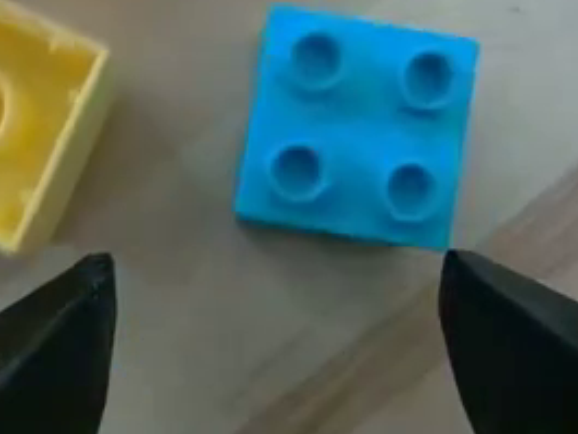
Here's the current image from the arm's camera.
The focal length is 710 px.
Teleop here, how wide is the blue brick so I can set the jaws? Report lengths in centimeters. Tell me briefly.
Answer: Around 3.2 cm across.
